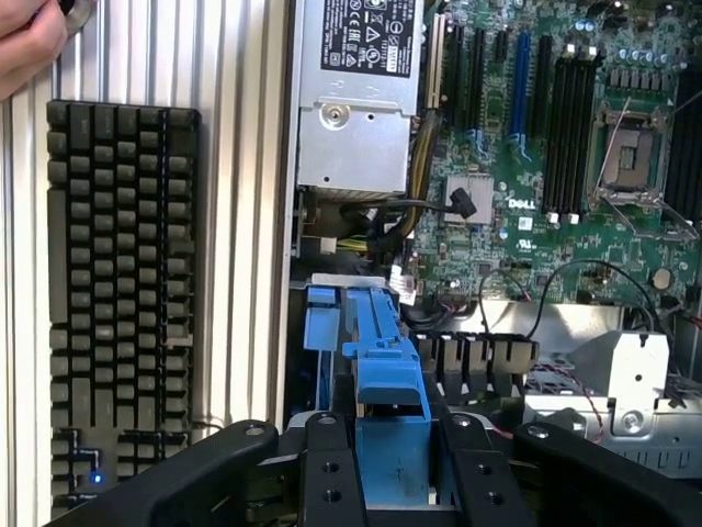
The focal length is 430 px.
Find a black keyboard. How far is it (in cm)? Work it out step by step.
Location: (123, 165)
Edges: (49, 307), (192, 307)
Size in pixels = 192 - 49 = 143 px
Real size: about 12.2 cm
Distance from the camera = focal length * real size / size in pixels = 430 * 12.2 / 143 = 36.7 cm
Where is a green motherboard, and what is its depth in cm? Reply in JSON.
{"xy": [630, 54], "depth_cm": 40.3}
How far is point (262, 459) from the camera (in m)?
0.100
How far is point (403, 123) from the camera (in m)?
0.246
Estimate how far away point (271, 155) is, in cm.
40.1
